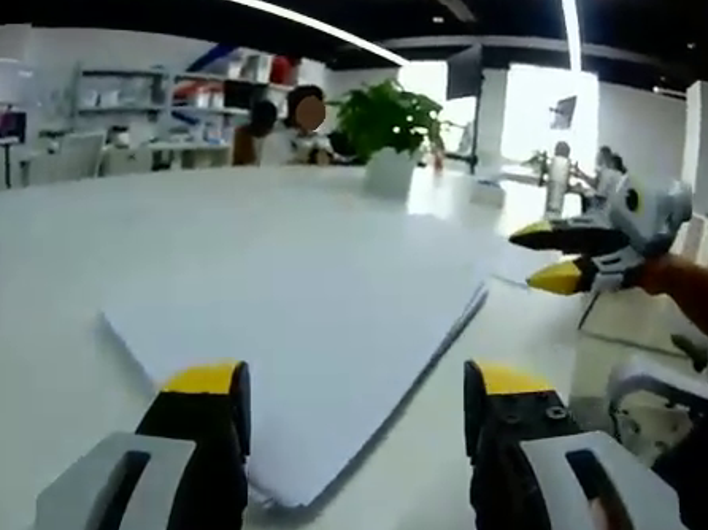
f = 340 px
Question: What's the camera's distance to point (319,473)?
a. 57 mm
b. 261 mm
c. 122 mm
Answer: c. 122 mm

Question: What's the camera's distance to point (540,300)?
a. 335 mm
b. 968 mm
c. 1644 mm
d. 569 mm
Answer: a. 335 mm

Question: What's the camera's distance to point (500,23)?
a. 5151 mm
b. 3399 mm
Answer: b. 3399 mm

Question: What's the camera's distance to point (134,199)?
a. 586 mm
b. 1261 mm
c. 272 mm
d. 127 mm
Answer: a. 586 mm

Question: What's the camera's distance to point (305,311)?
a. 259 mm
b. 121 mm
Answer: a. 259 mm

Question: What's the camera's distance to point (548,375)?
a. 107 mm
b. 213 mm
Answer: b. 213 mm

